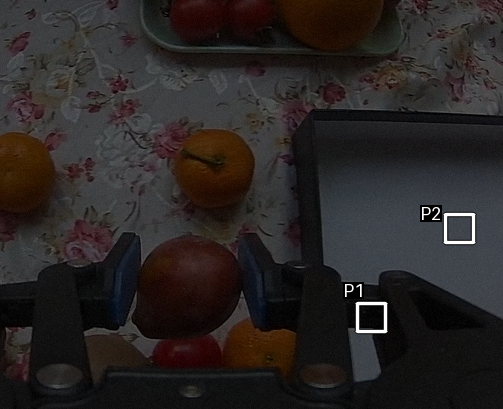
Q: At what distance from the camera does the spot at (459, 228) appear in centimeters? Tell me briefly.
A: Its depth is about 27.9cm.
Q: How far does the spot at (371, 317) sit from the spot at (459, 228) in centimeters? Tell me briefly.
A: Best guess: 21.1cm.
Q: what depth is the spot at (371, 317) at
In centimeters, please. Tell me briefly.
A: 10.1cm, roughly.
